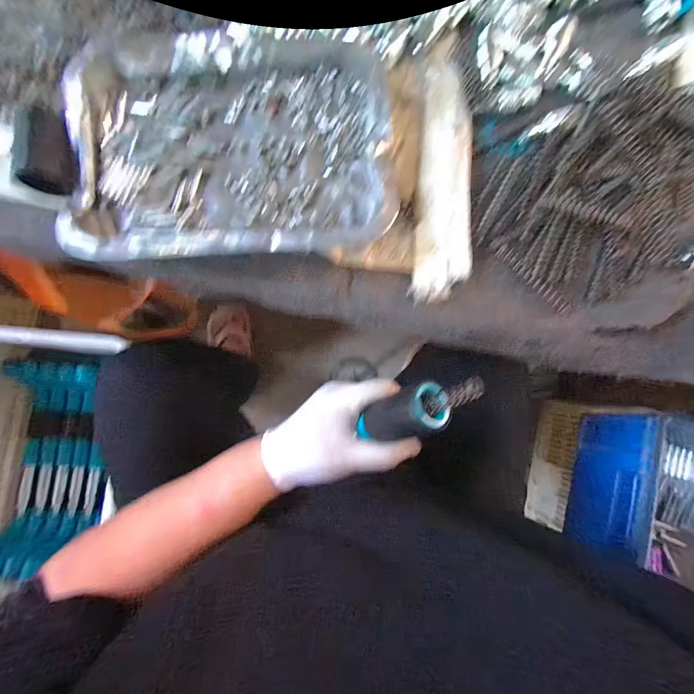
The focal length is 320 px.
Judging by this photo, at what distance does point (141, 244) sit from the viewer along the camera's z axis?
0.242 meters

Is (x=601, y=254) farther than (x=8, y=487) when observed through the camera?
No

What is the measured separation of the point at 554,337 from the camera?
0.257 meters

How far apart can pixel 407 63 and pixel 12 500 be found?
44.02 inches

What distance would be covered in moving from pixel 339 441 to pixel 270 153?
0.249m

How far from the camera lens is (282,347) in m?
0.846

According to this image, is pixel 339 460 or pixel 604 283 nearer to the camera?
pixel 339 460

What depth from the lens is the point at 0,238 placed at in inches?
11.55

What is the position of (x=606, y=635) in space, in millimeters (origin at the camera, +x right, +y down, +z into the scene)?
(173, 193, 211)

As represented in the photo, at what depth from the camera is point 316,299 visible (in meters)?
0.282

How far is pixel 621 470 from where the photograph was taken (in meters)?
0.462

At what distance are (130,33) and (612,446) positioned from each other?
0.763 meters

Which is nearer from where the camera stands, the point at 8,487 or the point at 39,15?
the point at 39,15

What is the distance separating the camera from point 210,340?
809 mm

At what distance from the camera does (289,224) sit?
25.9cm

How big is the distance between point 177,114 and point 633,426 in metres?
0.696

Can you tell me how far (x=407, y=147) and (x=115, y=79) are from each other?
0.837 ft

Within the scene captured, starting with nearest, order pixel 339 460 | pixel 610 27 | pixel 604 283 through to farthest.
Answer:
pixel 339 460 → pixel 604 283 → pixel 610 27

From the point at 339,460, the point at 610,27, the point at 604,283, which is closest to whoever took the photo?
the point at 339,460

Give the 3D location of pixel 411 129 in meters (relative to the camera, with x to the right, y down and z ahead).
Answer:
(0.058, -0.196, 0.284)

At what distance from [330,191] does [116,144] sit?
0.183m

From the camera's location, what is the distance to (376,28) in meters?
0.283

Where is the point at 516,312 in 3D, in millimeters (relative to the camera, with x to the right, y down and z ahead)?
(141, -29, 262)
